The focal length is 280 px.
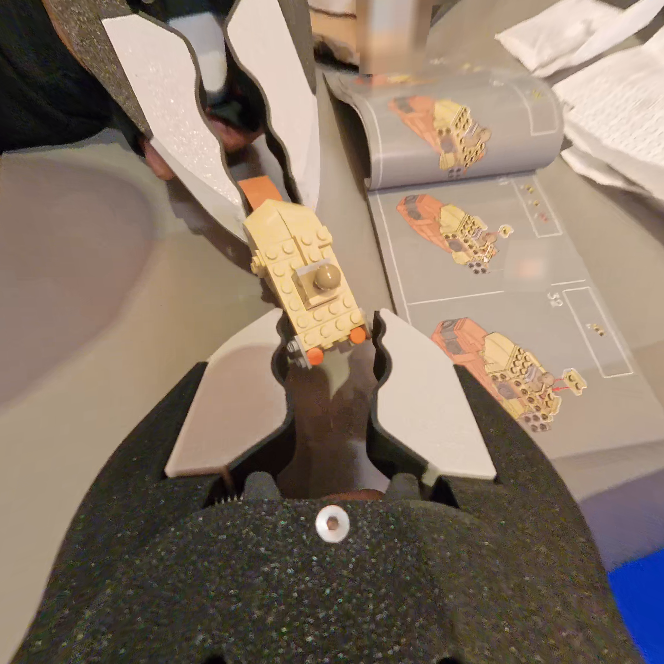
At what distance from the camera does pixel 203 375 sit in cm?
8.7

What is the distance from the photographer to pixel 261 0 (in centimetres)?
11.6

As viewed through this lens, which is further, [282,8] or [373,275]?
[373,275]

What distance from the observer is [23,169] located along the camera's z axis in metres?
0.210

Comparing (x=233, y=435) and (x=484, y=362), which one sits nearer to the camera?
(x=233, y=435)

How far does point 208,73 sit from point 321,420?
0.184 metres

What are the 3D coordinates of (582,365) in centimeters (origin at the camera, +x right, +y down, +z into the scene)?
(14.1, 1.9, 15.7)

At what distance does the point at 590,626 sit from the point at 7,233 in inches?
12.58

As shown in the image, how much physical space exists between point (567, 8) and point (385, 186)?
26.0 centimetres

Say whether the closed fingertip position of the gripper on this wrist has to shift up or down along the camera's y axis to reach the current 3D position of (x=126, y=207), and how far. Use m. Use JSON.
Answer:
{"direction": "up", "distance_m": 0.079}

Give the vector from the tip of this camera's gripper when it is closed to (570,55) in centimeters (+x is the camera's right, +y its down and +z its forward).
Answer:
(19.8, -22.0, 8.7)

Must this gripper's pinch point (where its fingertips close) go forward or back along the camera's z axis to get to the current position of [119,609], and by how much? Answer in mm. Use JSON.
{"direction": "back", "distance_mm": 104}

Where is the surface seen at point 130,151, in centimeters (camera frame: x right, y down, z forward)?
(-16.0, -14.3, 22.1)

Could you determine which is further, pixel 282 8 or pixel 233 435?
pixel 282 8

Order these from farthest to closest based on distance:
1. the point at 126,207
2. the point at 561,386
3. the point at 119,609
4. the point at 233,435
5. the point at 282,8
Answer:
the point at 126,207 → the point at 561,386 → the point at 282,8 → the point at 233,435 → the point at 119,609

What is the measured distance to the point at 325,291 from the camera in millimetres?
118

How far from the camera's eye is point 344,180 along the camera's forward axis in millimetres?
207

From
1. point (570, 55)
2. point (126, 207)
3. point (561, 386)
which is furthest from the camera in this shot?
point (570, 55)

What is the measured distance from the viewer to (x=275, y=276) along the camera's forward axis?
0.391 feet

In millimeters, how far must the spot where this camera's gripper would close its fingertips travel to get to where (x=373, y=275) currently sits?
53

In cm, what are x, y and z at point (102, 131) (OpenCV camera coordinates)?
(-19.0, -16.6, 23.1)

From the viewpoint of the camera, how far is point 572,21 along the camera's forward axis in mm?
238

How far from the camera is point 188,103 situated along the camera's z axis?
4.52 inches

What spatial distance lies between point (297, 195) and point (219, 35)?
0.081 m

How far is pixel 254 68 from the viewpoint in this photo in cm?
11.9

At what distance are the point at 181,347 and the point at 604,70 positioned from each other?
1.236 feet

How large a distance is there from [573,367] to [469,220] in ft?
0.360
